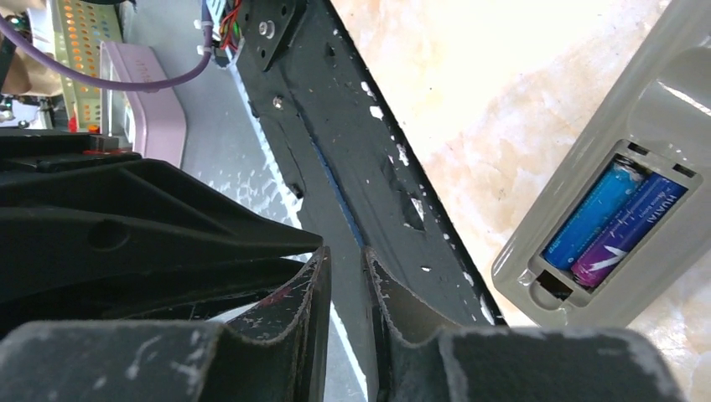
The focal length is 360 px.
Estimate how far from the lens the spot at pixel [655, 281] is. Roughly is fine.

about 0.11 m

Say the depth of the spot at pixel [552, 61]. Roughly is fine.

about 0.14 m

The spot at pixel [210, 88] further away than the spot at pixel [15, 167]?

yes

